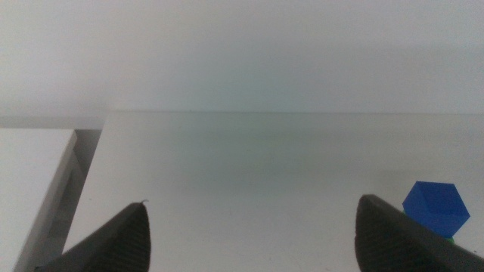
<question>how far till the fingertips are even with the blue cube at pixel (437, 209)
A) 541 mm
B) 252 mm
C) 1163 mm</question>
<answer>B) 252 mm</answer>
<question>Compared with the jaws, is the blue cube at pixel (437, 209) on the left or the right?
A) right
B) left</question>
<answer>A) right</answer>
